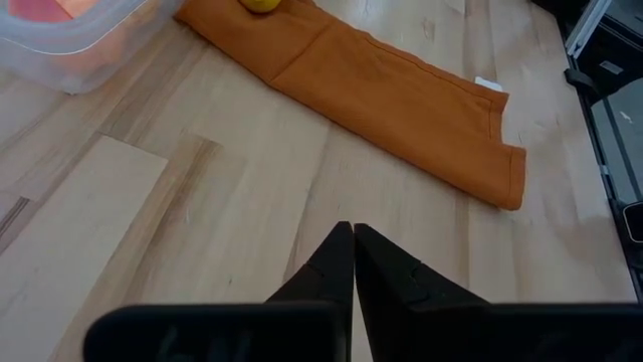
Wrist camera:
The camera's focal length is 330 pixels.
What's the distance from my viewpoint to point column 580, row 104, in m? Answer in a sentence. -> The range from the camera to point column 580, row 104 is 0.452 m.
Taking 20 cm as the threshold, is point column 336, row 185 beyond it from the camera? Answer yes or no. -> Yes
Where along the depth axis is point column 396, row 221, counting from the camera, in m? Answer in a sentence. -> Point column 396, row 221 appears at a camera distance of 0.250 m.
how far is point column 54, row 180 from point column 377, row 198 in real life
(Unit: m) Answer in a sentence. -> As the crow flies, point column 377, row 198 to point column 54, row 180 is 0.205 m.
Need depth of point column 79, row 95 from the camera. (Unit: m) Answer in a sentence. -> The z-distance from the camera to point column 79, row 95 is 0.204 m.
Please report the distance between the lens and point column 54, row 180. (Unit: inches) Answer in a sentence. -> The depth of point column 54, row 180 is 7.0 in.
